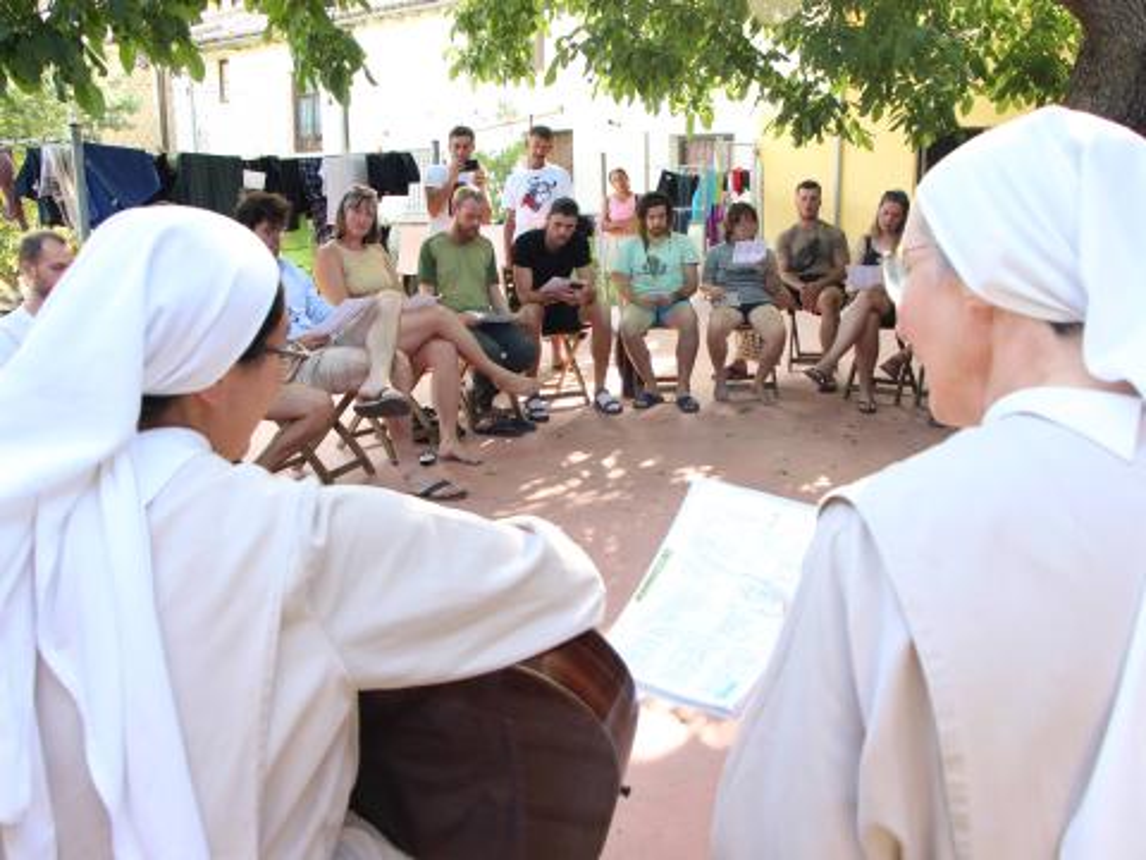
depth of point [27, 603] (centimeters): 178.8
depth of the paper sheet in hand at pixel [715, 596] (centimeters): 192.6
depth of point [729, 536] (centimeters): 193.6
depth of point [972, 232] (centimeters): 173.7
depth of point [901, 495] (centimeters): 171.3
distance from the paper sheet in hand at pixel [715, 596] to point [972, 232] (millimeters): 502
